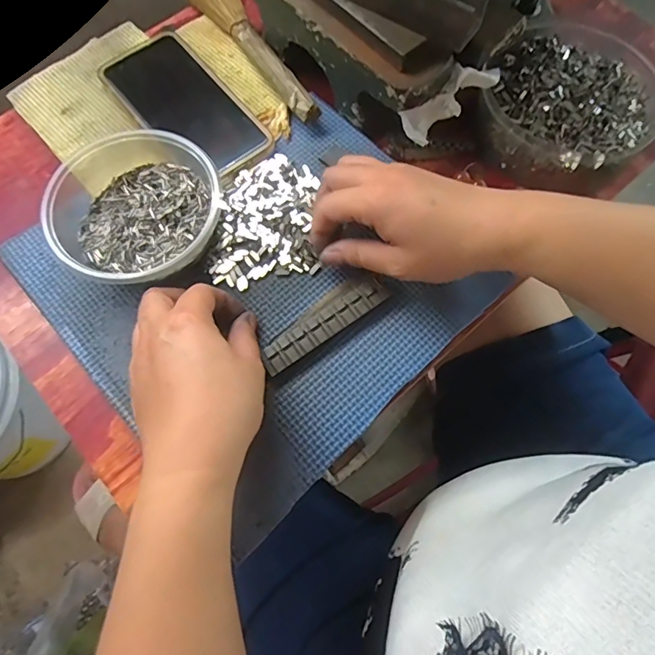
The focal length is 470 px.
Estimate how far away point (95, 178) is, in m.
0.305
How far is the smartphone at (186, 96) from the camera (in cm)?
38.4
